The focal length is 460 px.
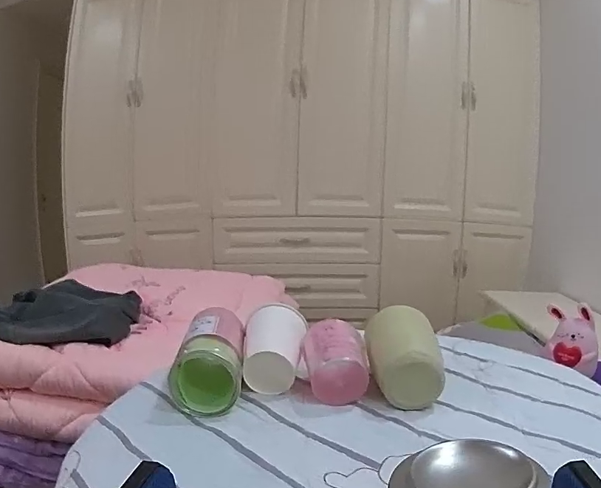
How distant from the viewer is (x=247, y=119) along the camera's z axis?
81.36 inches

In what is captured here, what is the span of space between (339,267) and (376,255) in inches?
7.41

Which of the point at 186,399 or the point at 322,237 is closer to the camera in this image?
the point at 186,399

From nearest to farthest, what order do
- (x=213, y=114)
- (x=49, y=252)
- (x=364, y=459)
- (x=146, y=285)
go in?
(x=364, y=459) < (x=146, y=285) < (x=213, y=114) < (x=49, y=252)

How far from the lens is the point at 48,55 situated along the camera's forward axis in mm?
3222

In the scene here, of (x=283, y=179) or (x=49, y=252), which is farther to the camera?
(x=49, y=252)

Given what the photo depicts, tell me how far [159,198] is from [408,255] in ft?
4.01

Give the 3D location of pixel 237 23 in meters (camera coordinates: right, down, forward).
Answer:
(-0.324, -1.067, 1.996)

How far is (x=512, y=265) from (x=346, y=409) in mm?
2020

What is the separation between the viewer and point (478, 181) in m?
2.09

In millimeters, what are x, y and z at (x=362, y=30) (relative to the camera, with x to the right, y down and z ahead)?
(259, -1029, 1994)

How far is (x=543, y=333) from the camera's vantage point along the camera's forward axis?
4.266 feet

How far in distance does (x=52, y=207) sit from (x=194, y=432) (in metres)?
3.69

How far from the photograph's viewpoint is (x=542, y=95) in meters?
2.00

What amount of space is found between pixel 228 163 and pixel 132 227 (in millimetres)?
561

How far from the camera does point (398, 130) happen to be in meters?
2.06

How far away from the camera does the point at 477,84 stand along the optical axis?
202.0cm

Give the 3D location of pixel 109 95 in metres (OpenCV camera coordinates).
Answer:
(-0.951, -0.767, 2.051)

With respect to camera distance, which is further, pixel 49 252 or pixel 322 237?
pixel 49 252

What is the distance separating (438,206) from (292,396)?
1.84 metres

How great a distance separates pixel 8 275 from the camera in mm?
2966

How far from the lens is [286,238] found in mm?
2142

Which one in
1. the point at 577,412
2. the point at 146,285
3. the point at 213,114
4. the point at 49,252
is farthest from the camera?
the point at 49,252
